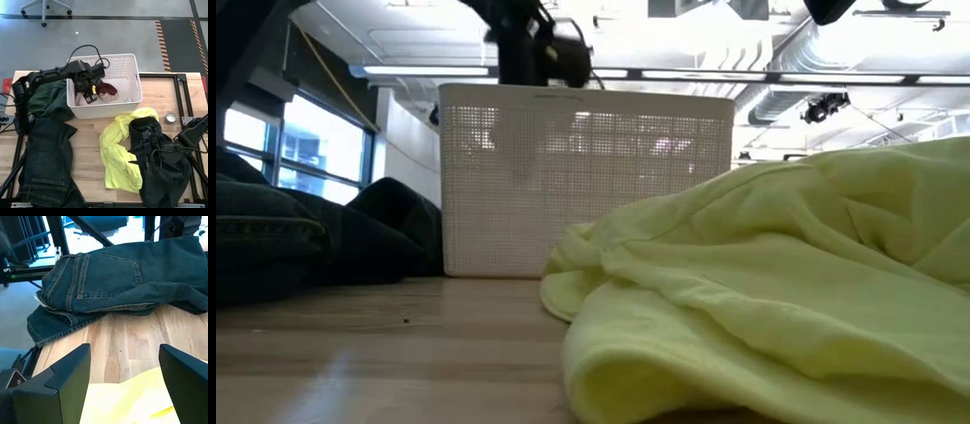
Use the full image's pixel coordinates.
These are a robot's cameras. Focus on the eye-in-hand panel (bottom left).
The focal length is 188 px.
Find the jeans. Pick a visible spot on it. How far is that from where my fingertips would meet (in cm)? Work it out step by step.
Where the fingertips would meet: pixel (128, 352), depth ≈ 10.9 cm
Jeans: pixel (121, 279), depth ≈ 47.6 cm
Forward = object depth - fingertip depth = 47.6 - 10.9 = 36.7 cm
Right of the fingertips ≈ 1.9 cm
Down from the fingertips ≈ -12.2 cm
Total distance = √(forward² + right² + down²) = √(36.7² + 1.9² + (-12.2)²) = 38.7 cm
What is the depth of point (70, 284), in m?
0.469
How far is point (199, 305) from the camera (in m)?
0.426
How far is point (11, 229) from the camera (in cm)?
243.7
